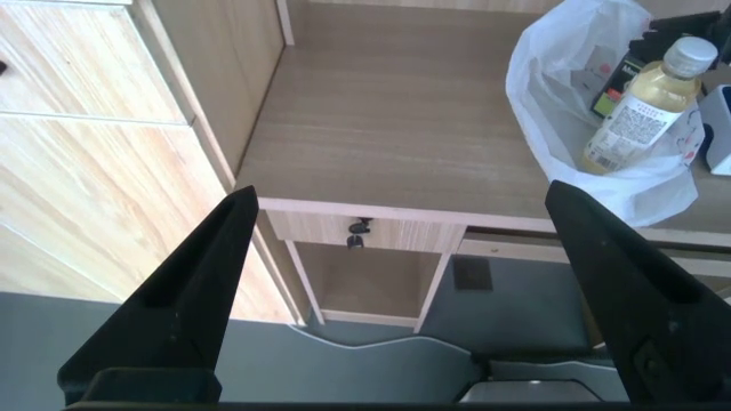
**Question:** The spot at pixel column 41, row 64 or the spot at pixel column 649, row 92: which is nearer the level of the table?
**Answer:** the spot at pixel column 649, row 92

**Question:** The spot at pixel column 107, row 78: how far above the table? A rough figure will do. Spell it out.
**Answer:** one hundred sixty-three millimetres

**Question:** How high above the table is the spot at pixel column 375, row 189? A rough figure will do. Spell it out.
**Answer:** zero millimetres

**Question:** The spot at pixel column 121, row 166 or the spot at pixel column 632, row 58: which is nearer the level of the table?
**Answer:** the spot at pixel column 121, row 166

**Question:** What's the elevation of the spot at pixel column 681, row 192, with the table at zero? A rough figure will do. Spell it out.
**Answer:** thirty-one millimetres

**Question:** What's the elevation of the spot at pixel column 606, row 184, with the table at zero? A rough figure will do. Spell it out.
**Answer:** seventy-one millimetres

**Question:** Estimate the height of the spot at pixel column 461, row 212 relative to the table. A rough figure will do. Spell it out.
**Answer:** zero millimetres

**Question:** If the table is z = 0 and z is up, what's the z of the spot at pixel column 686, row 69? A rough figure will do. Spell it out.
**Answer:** one hundred sixty millimetres

